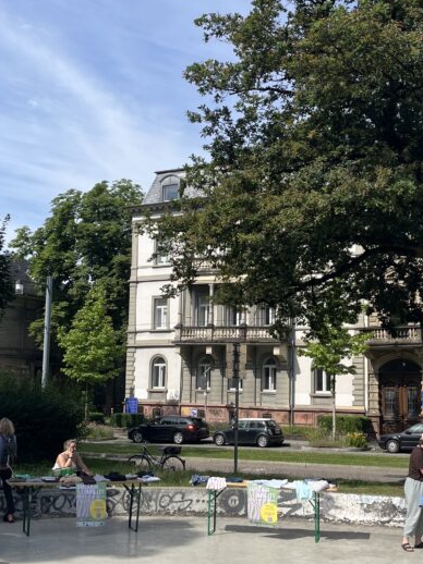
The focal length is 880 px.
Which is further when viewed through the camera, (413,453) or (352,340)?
(352,340)

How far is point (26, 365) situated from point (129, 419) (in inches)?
774

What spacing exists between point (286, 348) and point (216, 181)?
28964 mm

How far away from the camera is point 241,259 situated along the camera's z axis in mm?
19598

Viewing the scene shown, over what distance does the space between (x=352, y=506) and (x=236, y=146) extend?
9680mm

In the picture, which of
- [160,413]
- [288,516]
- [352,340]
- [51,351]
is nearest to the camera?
[288,516]

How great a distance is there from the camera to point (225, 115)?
21264 millimetres

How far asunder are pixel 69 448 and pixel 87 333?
126ft

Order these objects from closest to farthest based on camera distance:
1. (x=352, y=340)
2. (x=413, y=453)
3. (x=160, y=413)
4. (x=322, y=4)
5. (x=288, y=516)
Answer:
(x=413, y=453) < (x=288, y=516) < (x=322, y=4) < (x=352, y=340) < (x=160, y=413)

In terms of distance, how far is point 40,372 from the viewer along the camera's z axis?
222 feet

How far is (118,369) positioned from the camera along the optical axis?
56802 mm

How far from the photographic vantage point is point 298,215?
17.2 meters

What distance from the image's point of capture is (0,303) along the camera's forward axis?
25654 mm

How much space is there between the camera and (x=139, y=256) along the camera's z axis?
55.7 meters

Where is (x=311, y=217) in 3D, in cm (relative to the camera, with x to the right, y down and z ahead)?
(199, -129, 1744)

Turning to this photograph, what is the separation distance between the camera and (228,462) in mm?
30479

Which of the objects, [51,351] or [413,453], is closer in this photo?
[413,453]

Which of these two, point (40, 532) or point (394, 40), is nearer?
point (40, 532)

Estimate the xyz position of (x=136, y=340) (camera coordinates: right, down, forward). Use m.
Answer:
(-4.62, 3.62, 54.52)

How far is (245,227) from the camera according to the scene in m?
18.8

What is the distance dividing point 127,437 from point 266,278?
28.4 m

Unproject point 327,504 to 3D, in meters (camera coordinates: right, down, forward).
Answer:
(2.03, 3.89, 15.25)

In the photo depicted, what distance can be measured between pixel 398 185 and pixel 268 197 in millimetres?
2970
